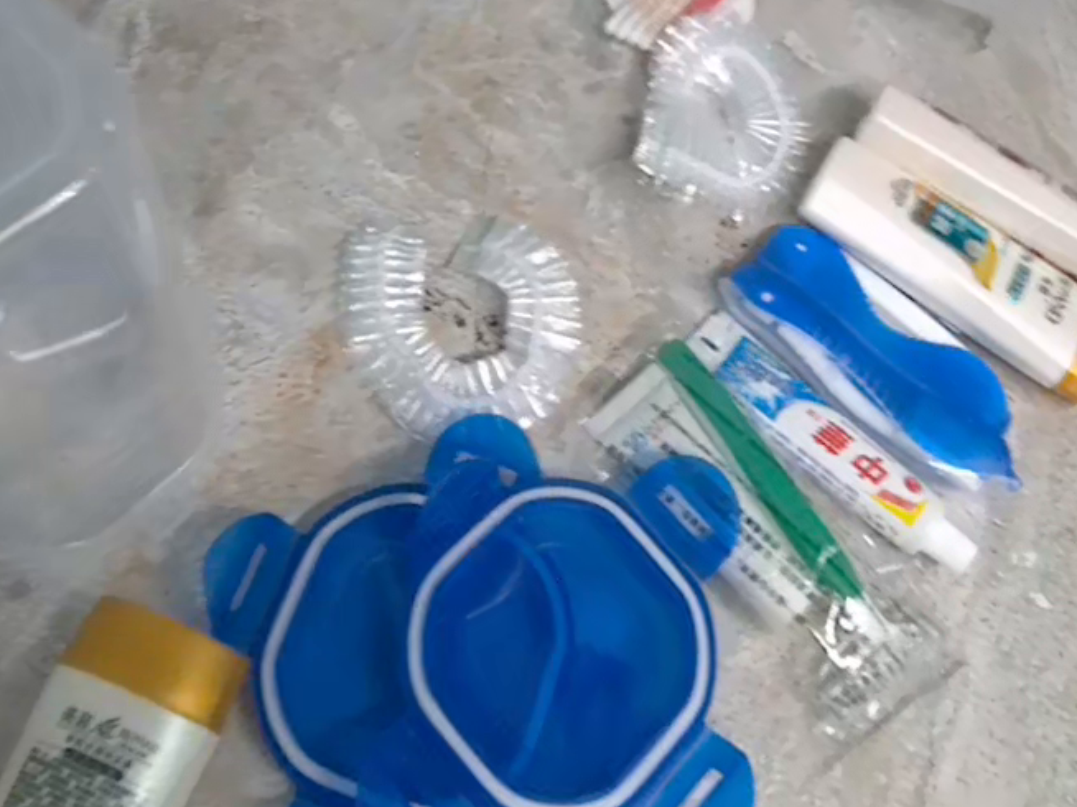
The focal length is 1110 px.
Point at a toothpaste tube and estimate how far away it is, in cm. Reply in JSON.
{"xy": [799, 419], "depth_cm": 34.9}
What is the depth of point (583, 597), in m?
0.309
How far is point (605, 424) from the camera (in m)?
0.342
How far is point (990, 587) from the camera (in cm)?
34.7
